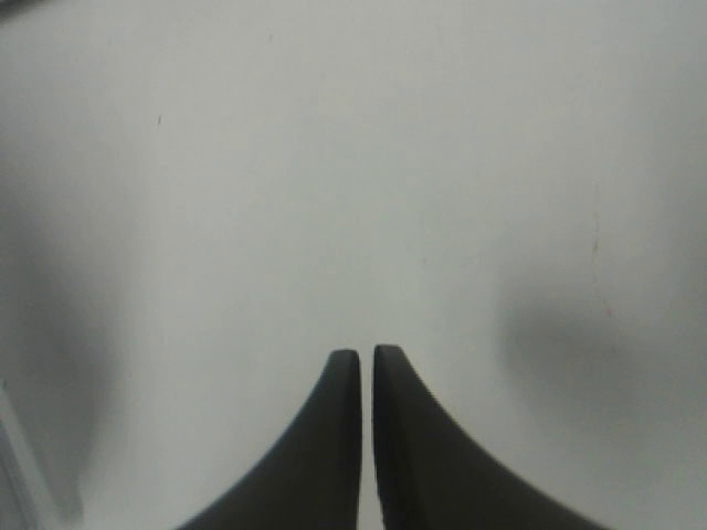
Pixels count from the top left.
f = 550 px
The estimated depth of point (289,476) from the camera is 7 centimetres.
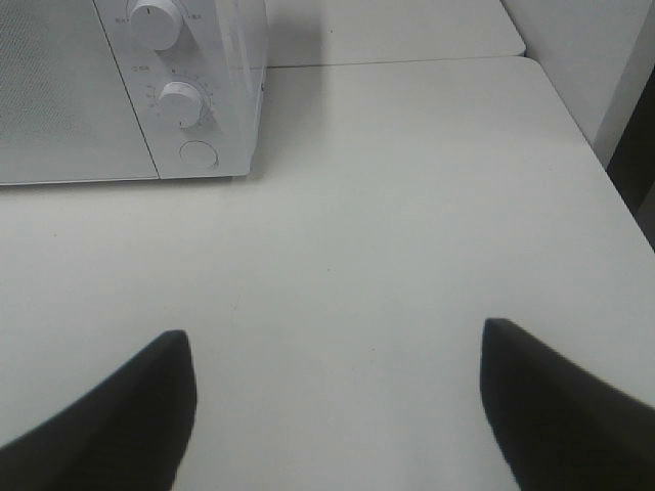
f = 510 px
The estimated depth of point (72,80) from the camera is 43 centimetres.
